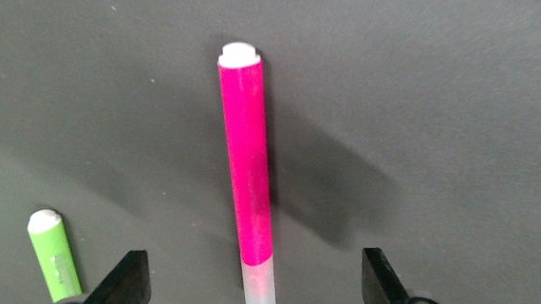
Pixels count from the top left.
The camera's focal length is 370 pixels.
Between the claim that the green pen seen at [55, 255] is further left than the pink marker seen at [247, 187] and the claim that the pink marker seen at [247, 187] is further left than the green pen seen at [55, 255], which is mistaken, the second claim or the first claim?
the second claim

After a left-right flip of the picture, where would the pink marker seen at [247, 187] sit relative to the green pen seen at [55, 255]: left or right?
left

